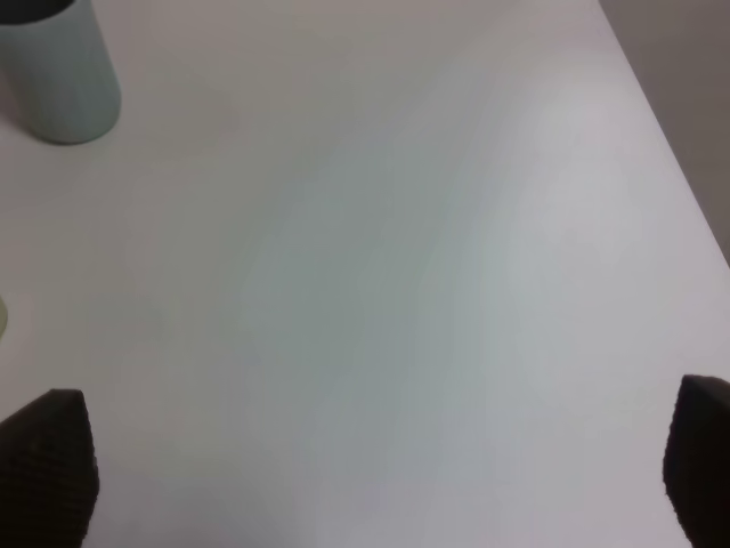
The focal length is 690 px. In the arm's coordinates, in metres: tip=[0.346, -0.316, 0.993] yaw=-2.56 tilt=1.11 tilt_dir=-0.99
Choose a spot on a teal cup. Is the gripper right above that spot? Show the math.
Teal cup: at (57, 67)
Where the gripper would land: below the image
Error right in the image ≈ -0.157 m
Error up in the image ≈ 0.271 m
Image right, in the arm's axes = (cos(yaw), sin(yaw)) = (cos(-2.56), sin(-2.56)) = (-0.836, -0.549)
Image up, in the arm's axes = (-sin(yaw), cos(yaw)) = (0.549, -0.836)
Move = error right × image right + error up × image up = -0.157 × (-0.836, -0.549) + 0.271 × (0.549, -0.836) = (0.280, -0.140) m
New position = tip + move = (0.346, -0.316) + (0.280, -0.140) = (0.626, -0.456) m
Length of the move = √(0.280² + (-0.140)²) = 0.313 m
Lined up (within 0.02 m)? 0.313 ≥ 0.02, so no
